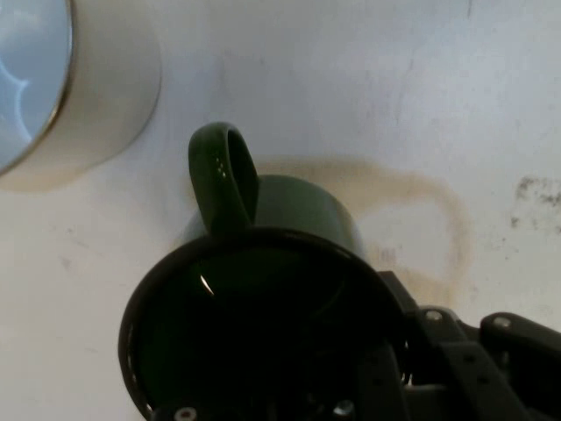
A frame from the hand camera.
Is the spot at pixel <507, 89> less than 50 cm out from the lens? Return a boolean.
true
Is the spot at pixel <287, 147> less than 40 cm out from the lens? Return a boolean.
true
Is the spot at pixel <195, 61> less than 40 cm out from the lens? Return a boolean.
true
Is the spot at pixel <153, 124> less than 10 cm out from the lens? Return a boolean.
false
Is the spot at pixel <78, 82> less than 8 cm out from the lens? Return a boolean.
false
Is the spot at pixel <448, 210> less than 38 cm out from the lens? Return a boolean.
true
